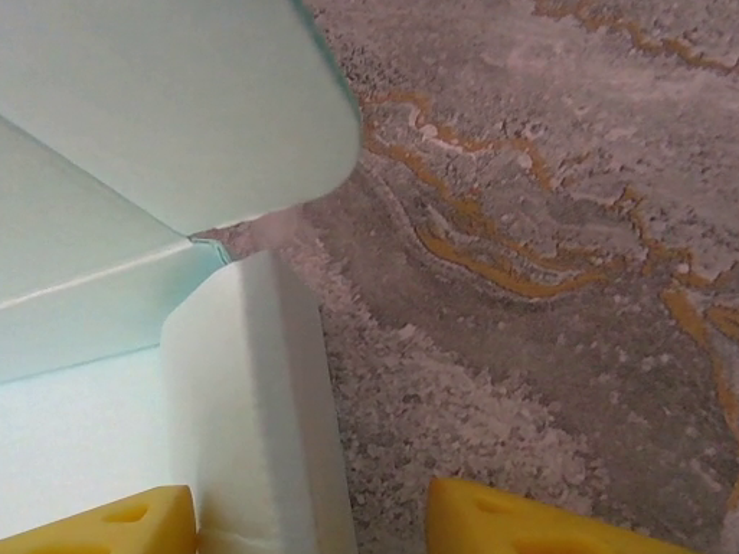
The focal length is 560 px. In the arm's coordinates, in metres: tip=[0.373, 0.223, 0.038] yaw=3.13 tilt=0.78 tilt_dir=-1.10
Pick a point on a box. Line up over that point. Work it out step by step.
Box: pixel (61, 112)
Spot straight below the gripper: (310, 509)
Error right in the image: about -0.003 m
Error up in the image: about 0.045 m
Image right, in the arm's axes = (cos(yaw), sin(yaw)) = (cos(3.13), sin(3.13)) = (-1.000, 0.012)
Image up, in the arm's axes = (-sin(yaw), cos(yaw)) = (-0.012, -1.000)
Move = error right * image right + error up * image up = -0.003 * (-1.000, 0.012) + 0.045 * (-0.012, -1.000) = (0.002, -0.045) m
Target = tip + move = (0.373, 0.223) + (0.002, -0.045) = (0.375, 0.178) m
Length of the move = sqrt(0.002^2 + (-0.045)^2) = 0.045 m
Lined up already (within 0.02 m)? 0.045 >= 0.02, so no
